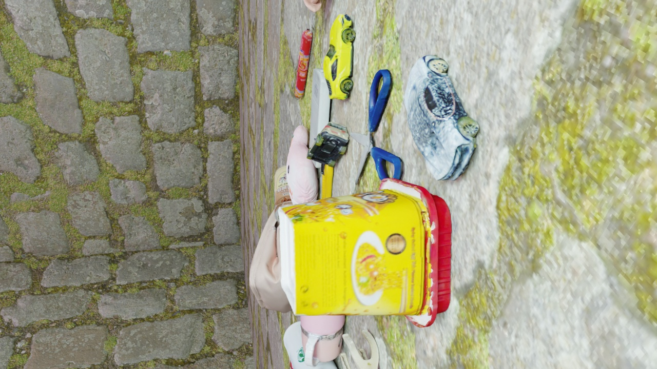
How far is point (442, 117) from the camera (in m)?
0.335
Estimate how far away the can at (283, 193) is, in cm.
91.3
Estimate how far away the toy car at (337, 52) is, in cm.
59.5
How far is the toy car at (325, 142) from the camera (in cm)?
65.0
